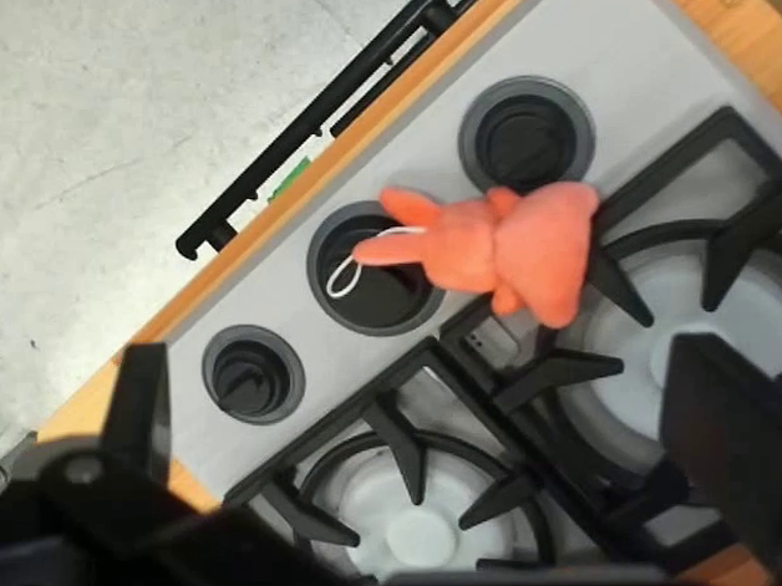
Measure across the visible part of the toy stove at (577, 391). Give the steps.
Actual span ≈ 21.3 cm
Edge pixels: (359, 160), (722, 544)
Span in the image = sqrt((722 - 359)^2 + (544 - 160)^2) = 528 px
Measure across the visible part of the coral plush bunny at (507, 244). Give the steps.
Actual span ≈ 7.2 cm
Edge pixels: (402, 224), (586, 259)
Span in the image = sqrt((586 - 402)^2 + (259 - 224)^2) = 187 px
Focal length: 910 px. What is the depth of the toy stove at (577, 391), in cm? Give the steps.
Distance from the camera = focal length * actual span / span in the image = 910 * 21.3 / 528 = 36.7 cm
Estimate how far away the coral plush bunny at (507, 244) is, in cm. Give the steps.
Distance from the camera = focal length * actual span / span in the image = 910 * 7.2 / 187 = 35.0 cm
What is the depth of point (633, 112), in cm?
33.0
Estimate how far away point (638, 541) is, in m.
0.377
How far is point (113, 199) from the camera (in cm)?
110.2
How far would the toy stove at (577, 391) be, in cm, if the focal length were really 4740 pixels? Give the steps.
Distance from the camera = focal length * actual span / span in the image = 4740 * 21.3 / 528 = 191.2 cm
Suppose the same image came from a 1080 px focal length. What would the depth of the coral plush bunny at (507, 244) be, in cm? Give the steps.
Distance from the camera = focal length * actual span / span in the image = 1080 * 7.2 / 187 = 41.6 cm
